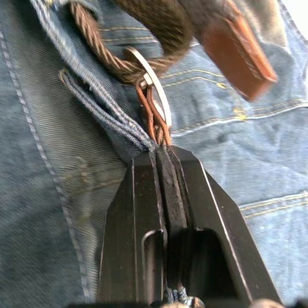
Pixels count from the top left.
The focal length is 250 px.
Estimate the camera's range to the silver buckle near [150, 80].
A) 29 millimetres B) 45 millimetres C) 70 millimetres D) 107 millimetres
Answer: D
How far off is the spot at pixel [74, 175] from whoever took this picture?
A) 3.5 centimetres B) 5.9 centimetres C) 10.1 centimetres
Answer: C
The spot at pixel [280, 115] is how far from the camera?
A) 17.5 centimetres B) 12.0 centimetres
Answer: A
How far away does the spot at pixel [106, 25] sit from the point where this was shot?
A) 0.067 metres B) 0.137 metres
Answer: B
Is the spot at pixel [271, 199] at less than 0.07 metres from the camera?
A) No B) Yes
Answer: A
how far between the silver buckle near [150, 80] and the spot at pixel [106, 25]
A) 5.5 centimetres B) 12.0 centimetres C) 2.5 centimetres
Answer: A
